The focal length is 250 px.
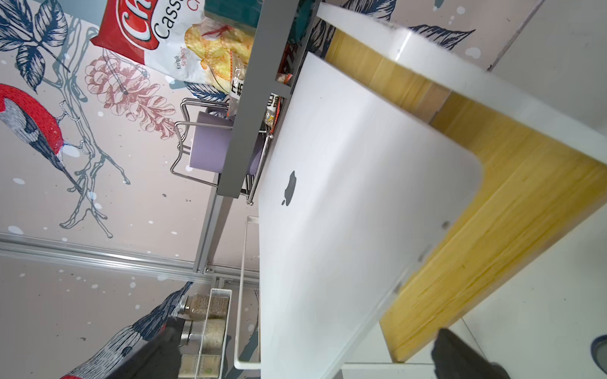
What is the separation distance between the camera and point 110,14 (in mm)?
335

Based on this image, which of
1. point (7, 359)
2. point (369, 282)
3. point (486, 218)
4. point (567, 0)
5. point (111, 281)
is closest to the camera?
point (369, 282)

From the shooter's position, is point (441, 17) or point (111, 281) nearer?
point (441, 17)

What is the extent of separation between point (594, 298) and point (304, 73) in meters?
0.409

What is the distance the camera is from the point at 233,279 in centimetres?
75.3

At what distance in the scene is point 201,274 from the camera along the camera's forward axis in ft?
2.347

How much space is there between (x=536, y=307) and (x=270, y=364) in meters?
0.355

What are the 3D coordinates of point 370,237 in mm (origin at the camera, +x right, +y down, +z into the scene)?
(31, 21, 117)

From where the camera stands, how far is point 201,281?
71.8cm

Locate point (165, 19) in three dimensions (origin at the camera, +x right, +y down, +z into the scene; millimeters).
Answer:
(-175, -202, 330)

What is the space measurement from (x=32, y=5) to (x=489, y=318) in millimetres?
810

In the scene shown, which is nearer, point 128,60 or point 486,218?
point 486,218

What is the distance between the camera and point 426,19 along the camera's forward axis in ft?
1.564

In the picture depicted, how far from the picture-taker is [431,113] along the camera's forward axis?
12.8 cm

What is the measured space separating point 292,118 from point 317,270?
0.196 m

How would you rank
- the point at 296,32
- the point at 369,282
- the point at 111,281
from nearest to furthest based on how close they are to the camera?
the point at 369,282 → the point at 296,32 → the point at 111,281

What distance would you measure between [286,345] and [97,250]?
709mm

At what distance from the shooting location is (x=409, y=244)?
0.095 meters

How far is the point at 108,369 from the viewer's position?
0.511 m

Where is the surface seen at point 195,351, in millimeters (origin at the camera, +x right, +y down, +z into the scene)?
(-237, 334, 550)

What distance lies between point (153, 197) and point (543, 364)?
0.734 meters

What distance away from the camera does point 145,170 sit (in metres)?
0.561

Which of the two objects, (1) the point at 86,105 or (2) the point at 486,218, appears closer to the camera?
(2) the point at 486,218
